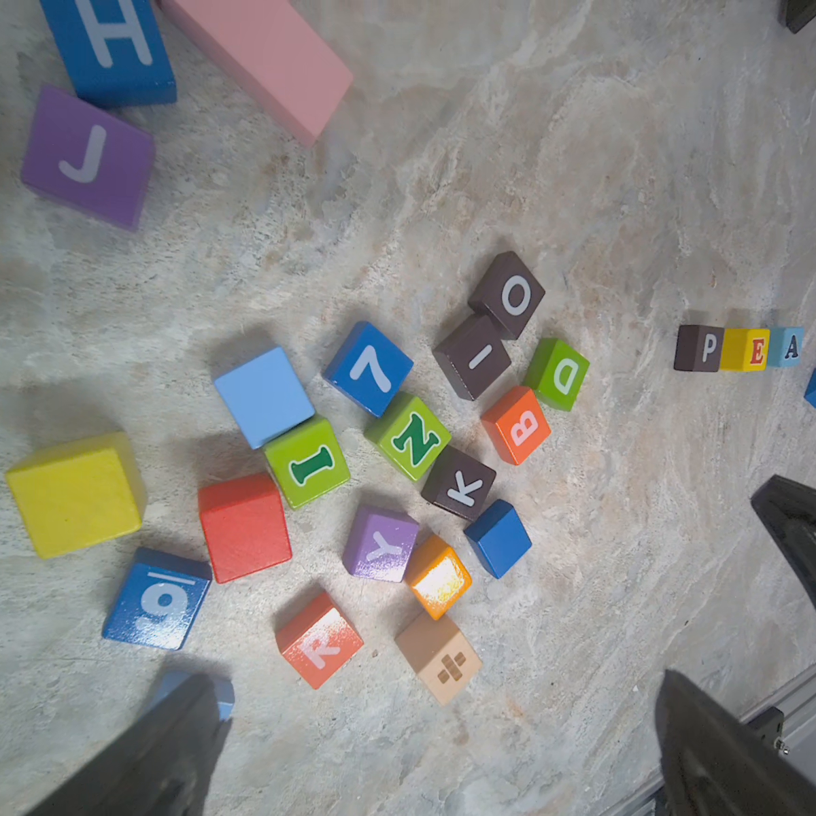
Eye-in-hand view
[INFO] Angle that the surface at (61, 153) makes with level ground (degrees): 2 degrees
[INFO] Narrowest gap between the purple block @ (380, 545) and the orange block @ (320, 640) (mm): 14 millimeters
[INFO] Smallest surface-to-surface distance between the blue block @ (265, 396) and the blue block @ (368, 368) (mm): 12 millimeters
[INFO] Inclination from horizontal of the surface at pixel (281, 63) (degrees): 1 degree
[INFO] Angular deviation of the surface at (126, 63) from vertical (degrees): 89 degrees
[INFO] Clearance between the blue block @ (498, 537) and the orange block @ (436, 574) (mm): 11 millimeters
